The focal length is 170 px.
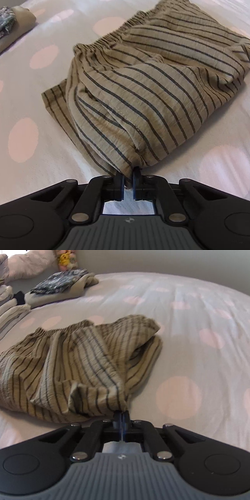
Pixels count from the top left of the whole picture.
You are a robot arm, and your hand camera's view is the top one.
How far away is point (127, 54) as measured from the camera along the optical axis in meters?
0.192

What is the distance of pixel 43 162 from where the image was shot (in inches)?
7.66

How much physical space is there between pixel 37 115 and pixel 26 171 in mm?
86

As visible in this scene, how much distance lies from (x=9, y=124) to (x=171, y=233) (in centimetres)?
28.6

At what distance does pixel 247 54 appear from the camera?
0.172 m

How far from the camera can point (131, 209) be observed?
157mm

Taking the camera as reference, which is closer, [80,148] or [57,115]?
[80,148]

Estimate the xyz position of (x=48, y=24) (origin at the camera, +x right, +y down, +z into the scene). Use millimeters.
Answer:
(-209, -274, 355)

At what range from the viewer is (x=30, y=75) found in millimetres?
272

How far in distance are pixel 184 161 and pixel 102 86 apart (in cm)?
11.7

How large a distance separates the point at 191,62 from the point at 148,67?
6.2cm

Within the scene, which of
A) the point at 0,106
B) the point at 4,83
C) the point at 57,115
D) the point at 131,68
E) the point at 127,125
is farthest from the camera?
the point at 4,83

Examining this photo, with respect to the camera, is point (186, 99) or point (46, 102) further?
point (46, 102)

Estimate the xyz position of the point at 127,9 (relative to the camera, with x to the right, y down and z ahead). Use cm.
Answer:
(0.4, -27.1, 31.8)

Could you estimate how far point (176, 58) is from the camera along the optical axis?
0.184 m

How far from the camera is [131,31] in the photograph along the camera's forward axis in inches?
7.85

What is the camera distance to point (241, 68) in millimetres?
159
